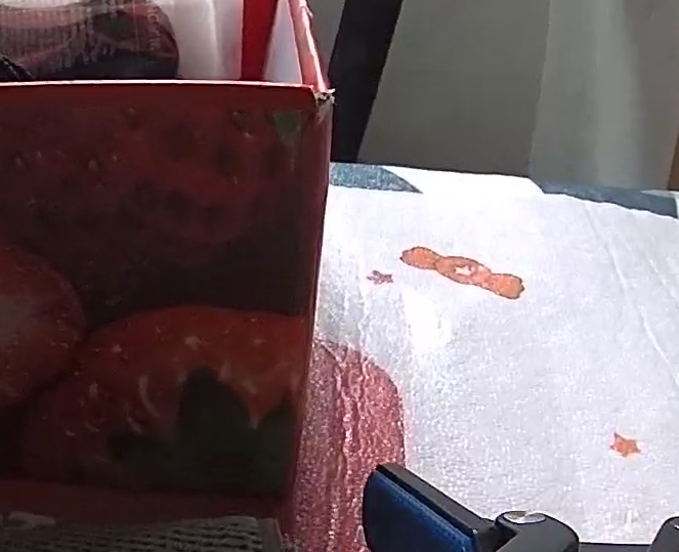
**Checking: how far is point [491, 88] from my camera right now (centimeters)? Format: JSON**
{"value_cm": 112.7}

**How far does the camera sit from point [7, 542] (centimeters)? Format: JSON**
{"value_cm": 16.6}

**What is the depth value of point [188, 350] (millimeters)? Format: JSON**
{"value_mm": 197}

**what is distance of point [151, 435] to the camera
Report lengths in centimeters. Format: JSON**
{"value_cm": 21.2}

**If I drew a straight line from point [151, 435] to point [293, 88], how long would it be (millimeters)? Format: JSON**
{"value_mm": 109}

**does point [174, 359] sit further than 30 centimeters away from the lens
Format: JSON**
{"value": false}

